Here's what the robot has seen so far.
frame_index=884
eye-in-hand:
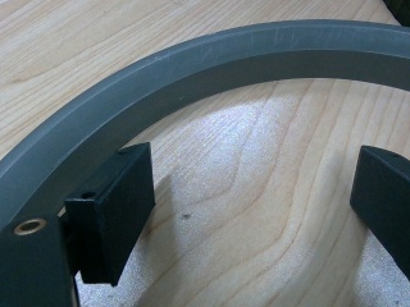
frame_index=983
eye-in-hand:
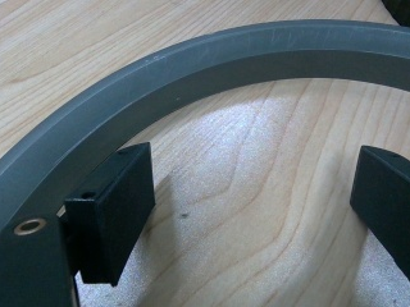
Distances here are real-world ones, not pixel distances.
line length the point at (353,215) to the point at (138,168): 0.076 meters
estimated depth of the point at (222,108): 0.122 meters
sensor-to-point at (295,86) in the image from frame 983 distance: 0.125 meters
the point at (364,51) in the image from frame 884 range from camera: 0.110 meters
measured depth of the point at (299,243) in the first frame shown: 0.093 meters
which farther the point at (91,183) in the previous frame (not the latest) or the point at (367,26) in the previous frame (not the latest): the point at (367,26) in the previous frame (not the latest)
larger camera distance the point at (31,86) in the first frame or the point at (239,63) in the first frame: the point at (31,86) in the first frame
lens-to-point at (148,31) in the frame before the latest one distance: 0.148 meters
